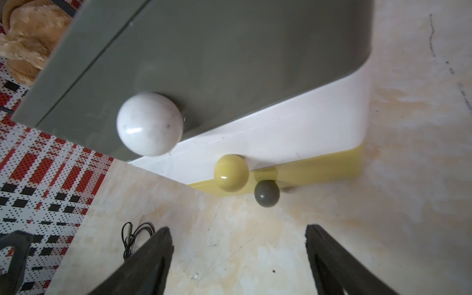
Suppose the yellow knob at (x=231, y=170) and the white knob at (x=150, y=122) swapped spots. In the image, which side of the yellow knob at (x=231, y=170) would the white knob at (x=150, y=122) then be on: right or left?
right
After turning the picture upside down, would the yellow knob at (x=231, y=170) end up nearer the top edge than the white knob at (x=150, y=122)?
yes
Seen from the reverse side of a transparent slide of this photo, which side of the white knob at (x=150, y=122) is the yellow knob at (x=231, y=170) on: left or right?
left
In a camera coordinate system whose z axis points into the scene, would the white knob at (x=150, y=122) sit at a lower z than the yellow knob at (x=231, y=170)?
yes
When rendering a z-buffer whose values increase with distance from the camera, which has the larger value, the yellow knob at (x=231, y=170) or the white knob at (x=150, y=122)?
the yellow knob
